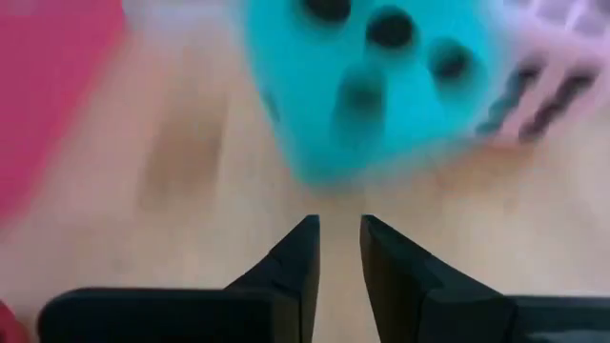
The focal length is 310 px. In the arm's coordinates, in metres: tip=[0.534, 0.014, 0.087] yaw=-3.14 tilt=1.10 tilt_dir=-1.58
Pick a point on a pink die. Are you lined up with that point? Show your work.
Pink die: pixel (551, 90)
Going straight down, the gripper lands at: (324, 305)
Offset right in the image ≈ 0.130 m
Offset up in the image ≈ 0.095 m
Image right, in the arm's axes = (cos(yaw), sin(yaw)) = (cos(-3.14), sin(-3.14)) = (-1.000, -0.002)
Image up, in the arm's axes = (-sin(yaw), cos(yaw)) = (0.002, -1.000)
Move = offset right × image right + offset up × image up = 0.130 × (-1.000, -0.002) + 0.095 × (0.002, -1.000) = (-0.130, -0.095) m
New position = tip + move = (0.534, 0.014) + (-0.130, -0.095) = (0.404, -0.081) m
Length of the move = √((-0.130)² + (-0.095)²) = 0.161 m
Lined up (within 0.02 m)? 0.161 ≥ 0.02, so no
